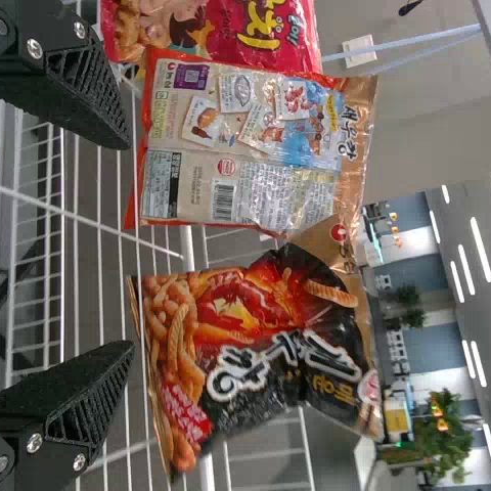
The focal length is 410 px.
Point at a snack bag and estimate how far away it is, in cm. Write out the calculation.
Position in the image: (265, 338)
Opposite edges: (149, 368), (370, 325)
Size in pixels = √((370 − 149)² + (368 − 325)²) = 225 px
Real size ≈ 16.9 cm
Distance from the camera = focal length × real size ÷ size in pixels = 410 × 16.9 ÷ 225 = 30.8 cm
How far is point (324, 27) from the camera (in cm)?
166.1
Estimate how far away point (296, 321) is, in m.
0.299
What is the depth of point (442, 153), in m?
1.735
